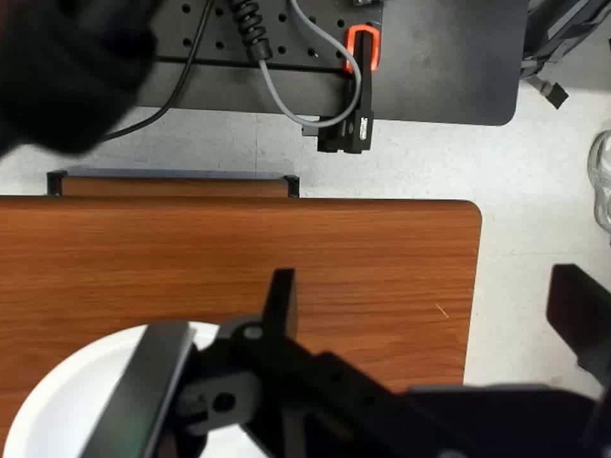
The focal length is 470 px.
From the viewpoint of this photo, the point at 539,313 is 55 inches away.
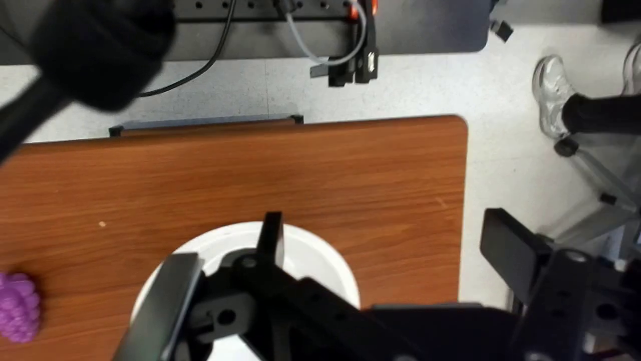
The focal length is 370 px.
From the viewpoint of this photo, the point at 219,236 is 13 inches away.
